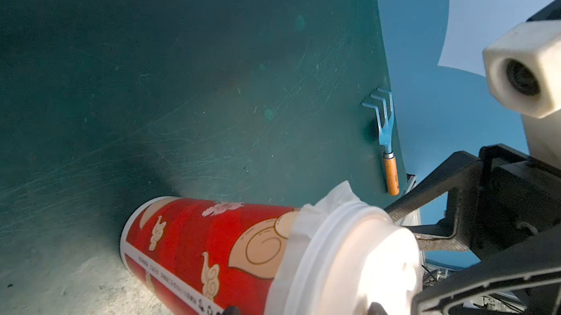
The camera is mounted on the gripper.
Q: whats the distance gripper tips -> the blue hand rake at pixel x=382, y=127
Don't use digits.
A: seventeen inches
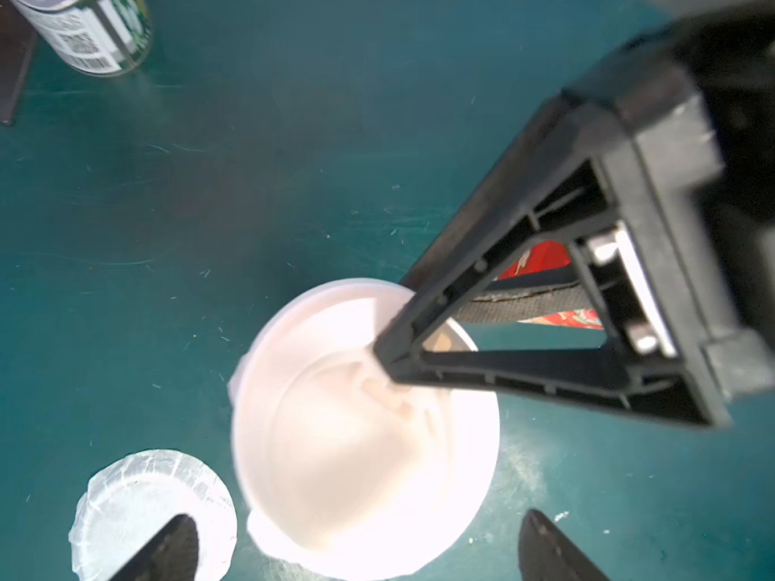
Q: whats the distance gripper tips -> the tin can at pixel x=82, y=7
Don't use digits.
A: twelve inches
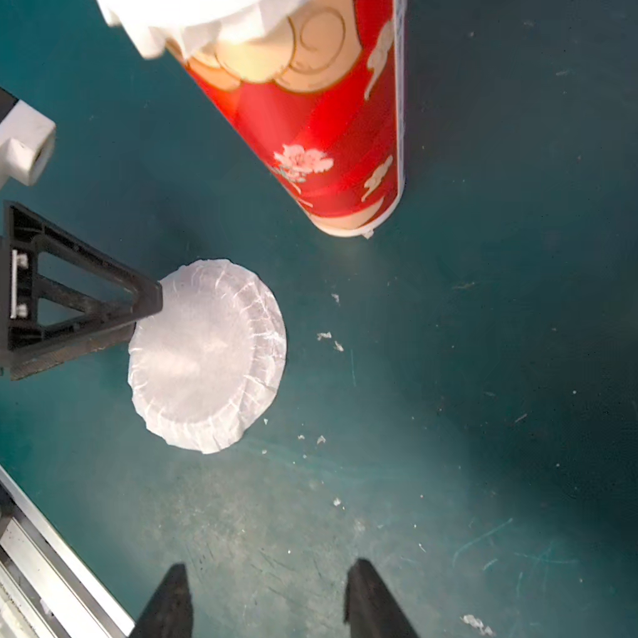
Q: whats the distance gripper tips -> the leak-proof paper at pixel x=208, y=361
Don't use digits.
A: seven inches
